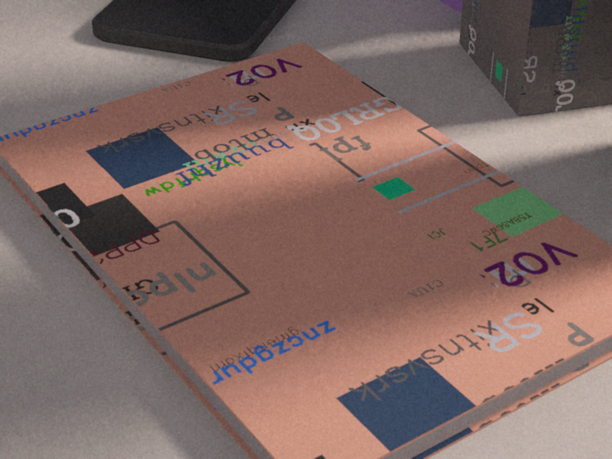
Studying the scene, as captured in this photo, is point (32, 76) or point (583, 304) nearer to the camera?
point (583, 304)

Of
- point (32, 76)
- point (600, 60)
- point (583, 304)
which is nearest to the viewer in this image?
point (583, 304)

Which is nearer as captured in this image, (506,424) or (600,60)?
(506,424)

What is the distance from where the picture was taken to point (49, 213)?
40.8cm

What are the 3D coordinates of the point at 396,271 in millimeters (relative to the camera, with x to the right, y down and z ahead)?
(29, 13, 371)

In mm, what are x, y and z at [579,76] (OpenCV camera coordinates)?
(109, -61, 467)

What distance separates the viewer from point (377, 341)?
34.4 cm

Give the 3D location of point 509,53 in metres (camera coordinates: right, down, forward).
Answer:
(0.082, -0.071, 0.469)

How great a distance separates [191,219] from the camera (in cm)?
39.5

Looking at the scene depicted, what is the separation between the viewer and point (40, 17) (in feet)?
1.79

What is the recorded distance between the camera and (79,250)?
1.288 ft

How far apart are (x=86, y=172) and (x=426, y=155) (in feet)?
0.40

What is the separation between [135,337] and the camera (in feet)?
1.19

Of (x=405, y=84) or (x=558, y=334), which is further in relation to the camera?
(x=405, y=84)

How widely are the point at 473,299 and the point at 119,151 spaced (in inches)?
5.81

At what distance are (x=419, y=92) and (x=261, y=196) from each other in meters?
0.11

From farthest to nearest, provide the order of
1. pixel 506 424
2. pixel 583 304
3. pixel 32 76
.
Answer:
pixel 32 76 → pixel 583 304 → pixel 506 424

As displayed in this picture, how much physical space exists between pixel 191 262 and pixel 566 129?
0.17 metres

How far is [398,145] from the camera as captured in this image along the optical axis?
0.43 m

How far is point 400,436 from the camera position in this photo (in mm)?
313

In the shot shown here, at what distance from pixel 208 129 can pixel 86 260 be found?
0.08 meters

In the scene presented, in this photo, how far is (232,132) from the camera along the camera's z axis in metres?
0.44

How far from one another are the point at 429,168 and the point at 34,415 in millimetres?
167
